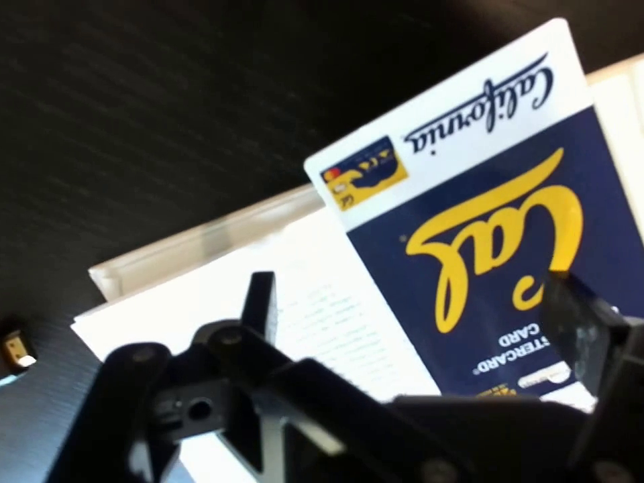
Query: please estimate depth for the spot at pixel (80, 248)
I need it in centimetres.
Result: 19.2
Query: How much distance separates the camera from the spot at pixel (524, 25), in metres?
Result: 0.157
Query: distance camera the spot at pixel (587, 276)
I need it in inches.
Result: 7.2
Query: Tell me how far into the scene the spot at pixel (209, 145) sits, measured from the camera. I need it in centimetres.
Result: 17.5
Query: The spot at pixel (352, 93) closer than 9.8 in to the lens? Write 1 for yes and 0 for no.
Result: 1
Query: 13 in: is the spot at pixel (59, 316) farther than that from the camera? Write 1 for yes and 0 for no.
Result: 0
